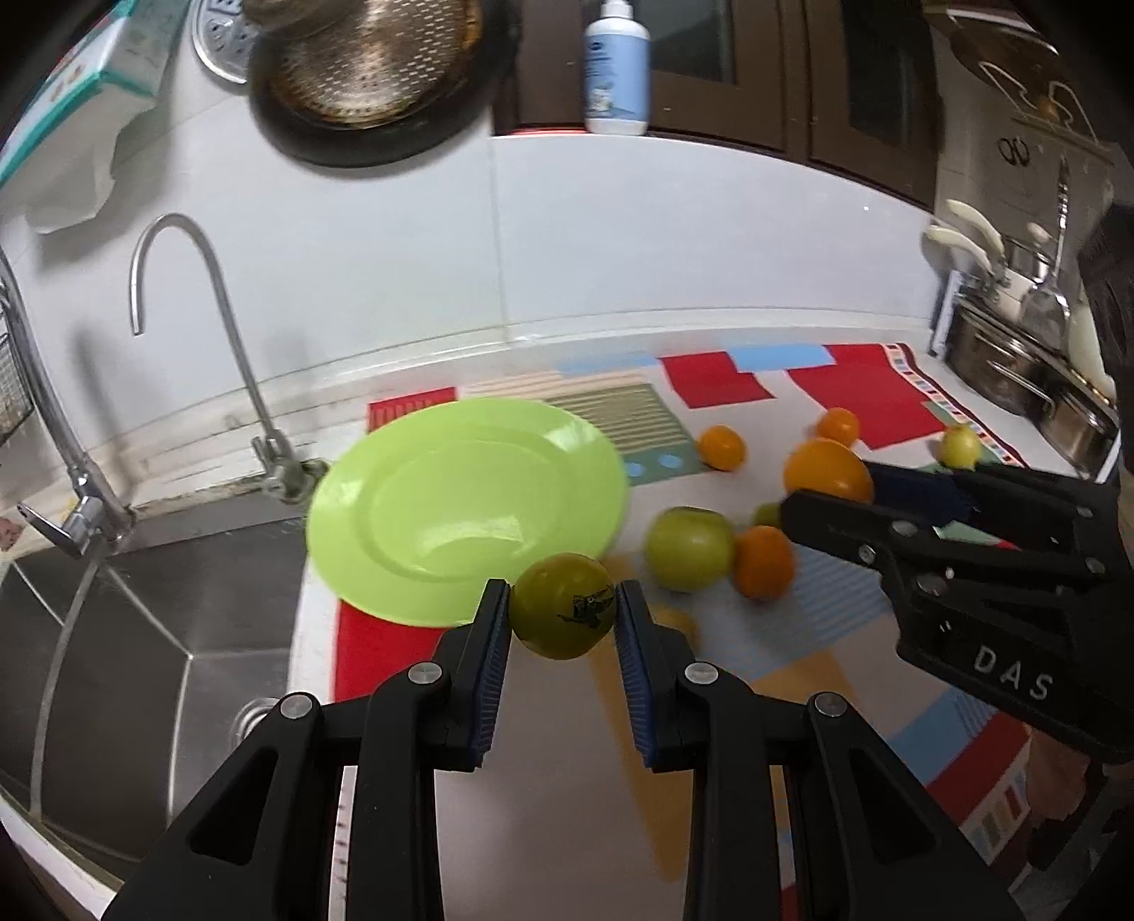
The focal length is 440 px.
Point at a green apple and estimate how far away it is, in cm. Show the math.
Pixel: (691, 545)
Opposite edges: (683, 591), (696, 508)
Size in pixels = sqrt((696 - 683)**2 + (591 - 508)**2) = 84 px
True size ~ 4.4 cm
Depth = focal length * true size / size in pixels = 440 * 4.4 / 84 = 23.0 cm
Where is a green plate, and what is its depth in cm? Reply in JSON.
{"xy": [454, 496], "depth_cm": 30.0}
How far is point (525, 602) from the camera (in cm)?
10.8
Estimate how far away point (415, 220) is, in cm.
31.5
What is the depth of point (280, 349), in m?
0.348
